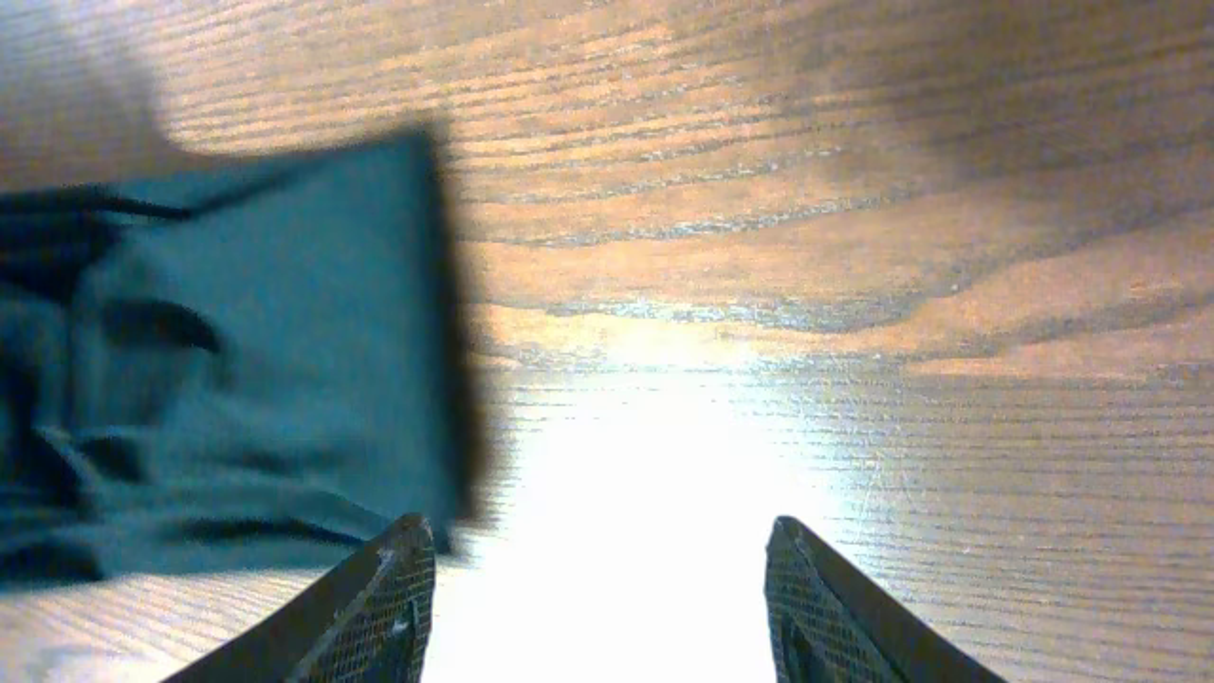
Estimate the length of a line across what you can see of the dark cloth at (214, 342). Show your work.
Actual span ≈ 20.4 cm
Edges: (200, 173), (235, 568)
Apparent span = √((235 − 200)² + (568 − 173)²) = 397 px
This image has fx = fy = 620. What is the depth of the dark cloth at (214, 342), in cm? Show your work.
Distance from the camera = focal length × actual span / apparent span = 620 × 20.4 / 397 = 31.9 cm
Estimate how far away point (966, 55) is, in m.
0.18
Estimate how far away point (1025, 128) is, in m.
0.18
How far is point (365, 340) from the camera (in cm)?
27.0
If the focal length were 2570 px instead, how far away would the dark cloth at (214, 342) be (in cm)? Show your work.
Distance from the camera = focal length × actual span / apparent span = 2570 × 20.4 / 397 = 132.1 cm
